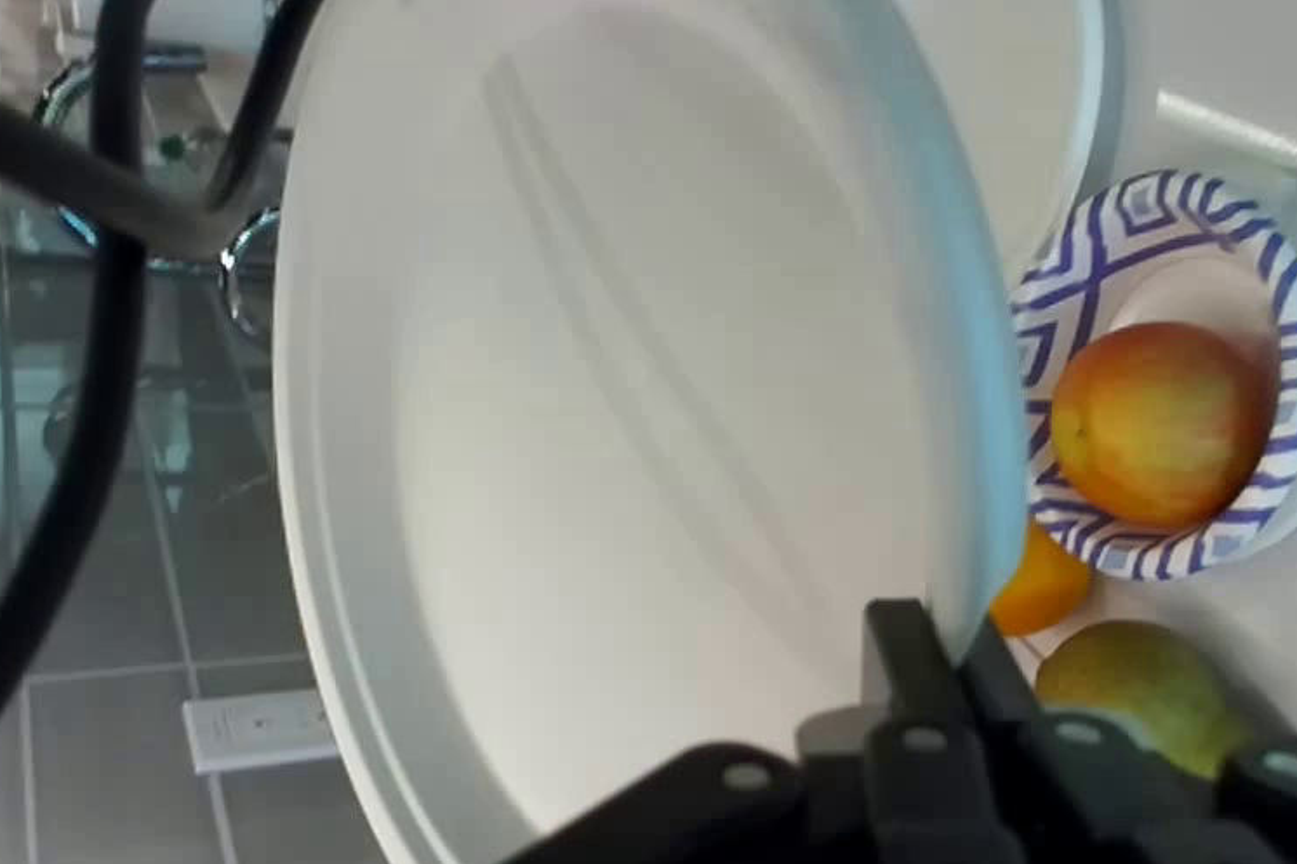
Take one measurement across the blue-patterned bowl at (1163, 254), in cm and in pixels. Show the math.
Real size ~ 15.8 cm
Edge pixels: (1153, 173), (1189, 575)
Apparent size = sqrt((1189 - 1153)**2 + (575 - 173)**2) = 404 px
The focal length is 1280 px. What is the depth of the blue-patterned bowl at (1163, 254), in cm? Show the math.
Depth = focal length * real size / apparent size = 1280 * 15.8 / 404 = 50.1 cm
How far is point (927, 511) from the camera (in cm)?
16.1
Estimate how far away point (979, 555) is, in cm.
15.7
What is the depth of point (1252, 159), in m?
0.469
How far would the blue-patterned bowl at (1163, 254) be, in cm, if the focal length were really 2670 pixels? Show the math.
Depth = focal length * real size / apparent size = 2670 * 15.8 / 404 = 104.4 cm
